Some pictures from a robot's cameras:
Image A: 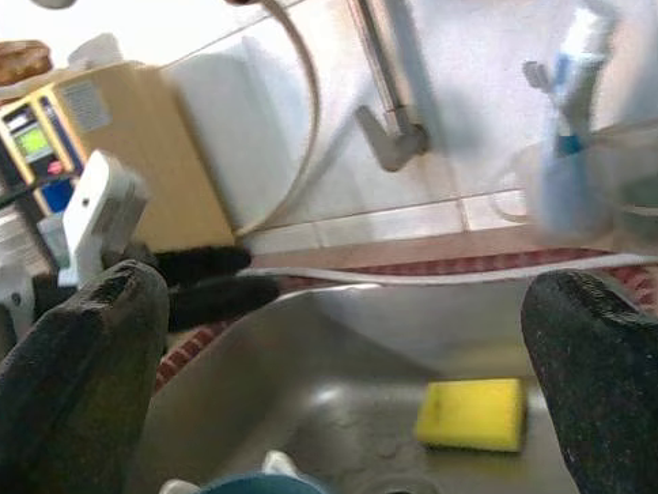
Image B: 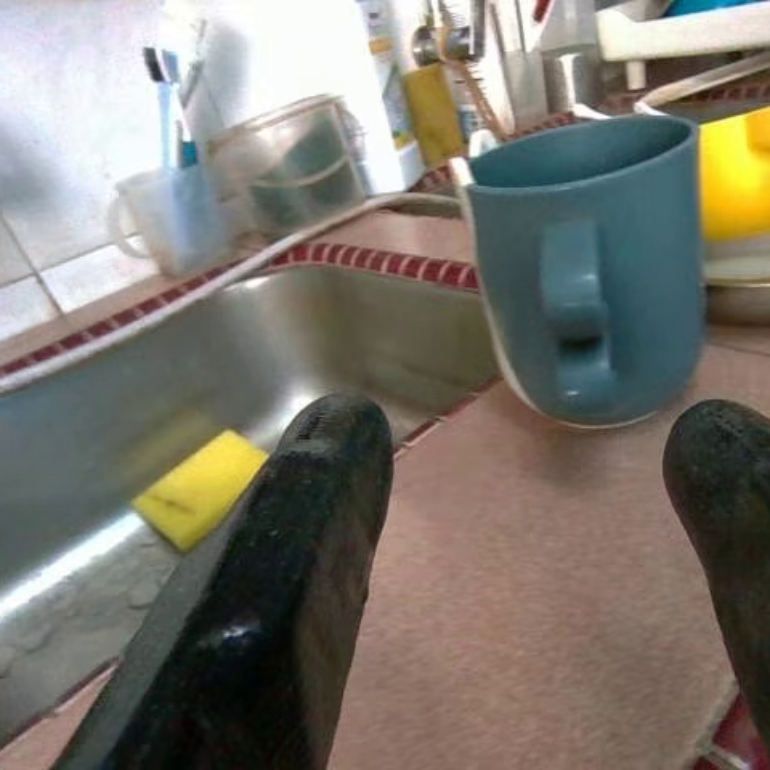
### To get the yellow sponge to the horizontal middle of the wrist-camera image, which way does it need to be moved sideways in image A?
left

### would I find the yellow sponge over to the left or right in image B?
left

